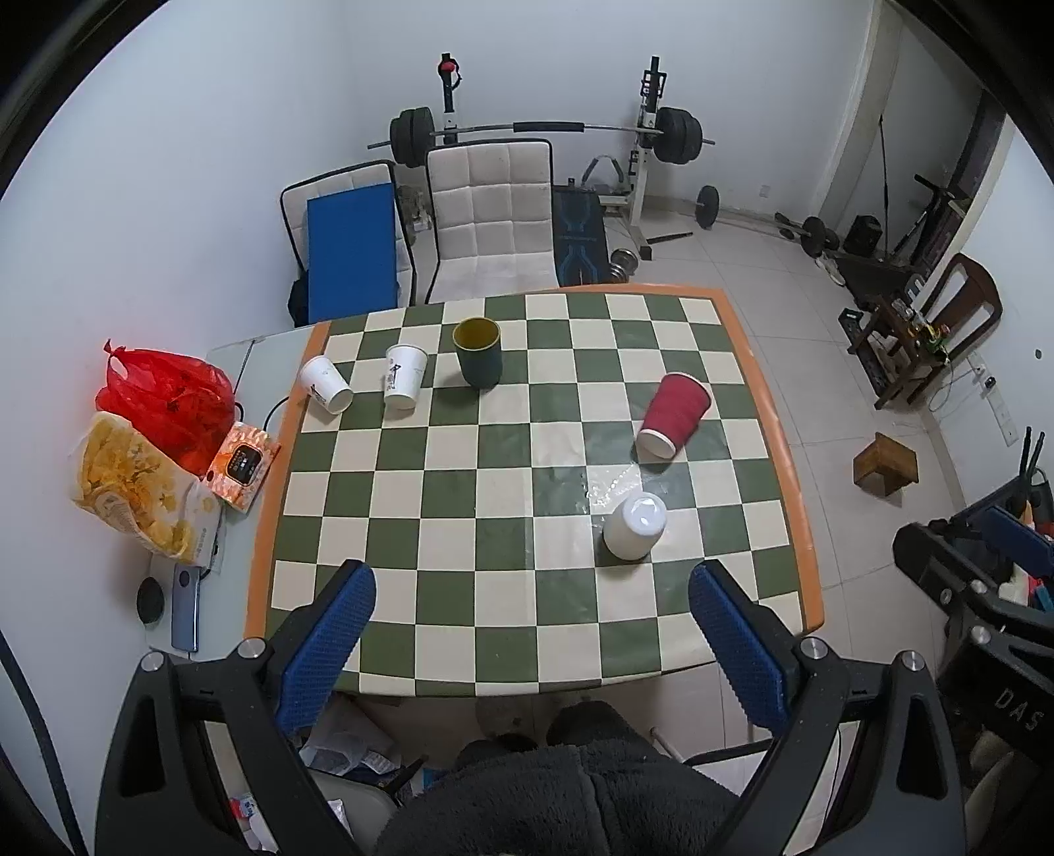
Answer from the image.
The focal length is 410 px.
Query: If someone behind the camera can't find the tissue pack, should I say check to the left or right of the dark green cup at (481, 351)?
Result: left
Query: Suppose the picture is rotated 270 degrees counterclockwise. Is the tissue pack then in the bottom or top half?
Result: top
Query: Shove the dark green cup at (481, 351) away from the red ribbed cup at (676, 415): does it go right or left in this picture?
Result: left
